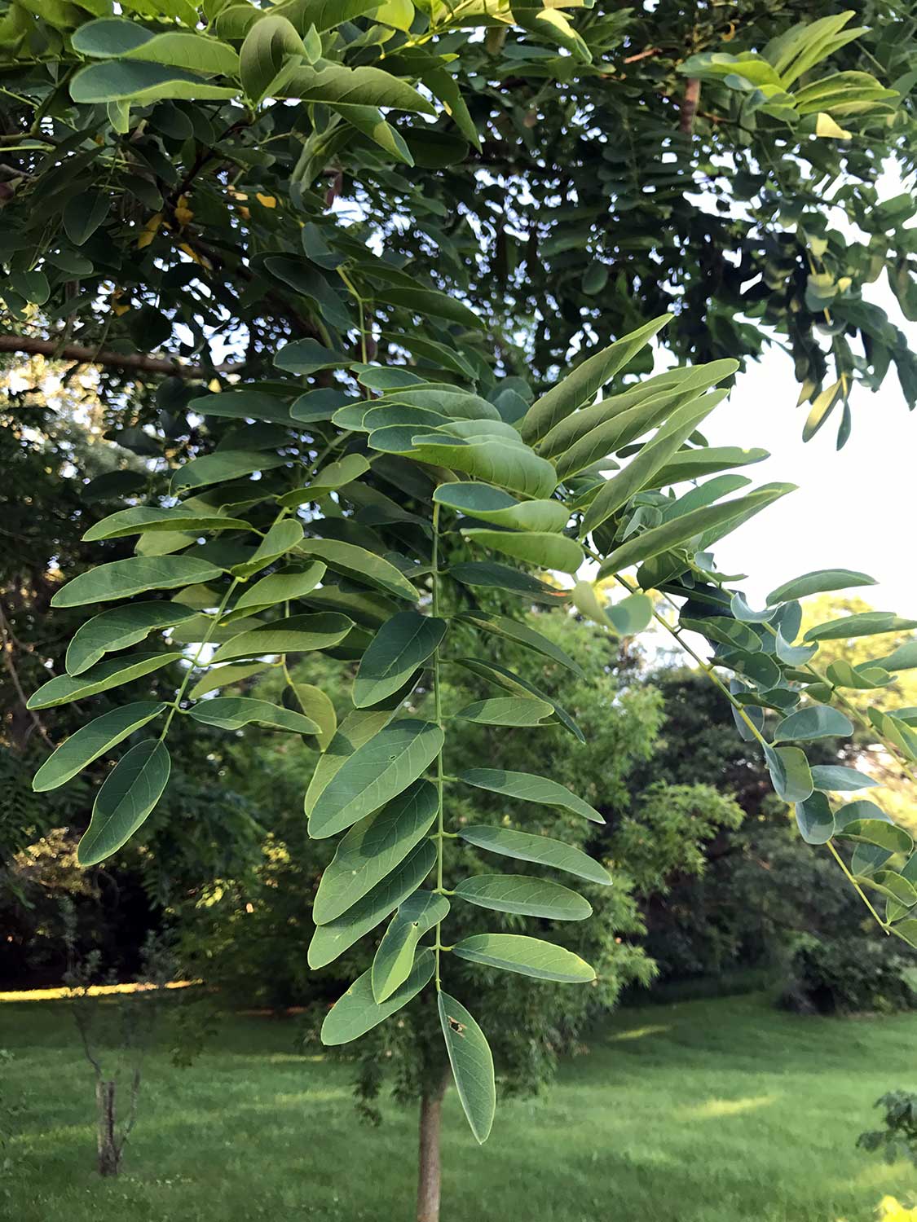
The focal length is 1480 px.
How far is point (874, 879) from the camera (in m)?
0.42
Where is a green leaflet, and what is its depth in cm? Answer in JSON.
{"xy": [631, 412], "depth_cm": 34.4}
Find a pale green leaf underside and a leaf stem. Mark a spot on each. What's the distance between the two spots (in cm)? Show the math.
Pale green leaf underside: pixel (535, 850), depth ≈ 39.3 cm
Leaf stem: pixel (438, 723), depth ≈ 38.9 cm
Offset across the image ≈ 4.3 cm
Depth offset = 39.3 - 38.9 = 0.4 cm
Total distance = √(offset across the image² + depth offset²) = √(4.3² + 0.4²) = 4.3 cm
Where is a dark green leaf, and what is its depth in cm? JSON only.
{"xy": [134, 578], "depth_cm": 38.7}
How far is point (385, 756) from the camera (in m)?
0.37
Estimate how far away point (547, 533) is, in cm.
31.6
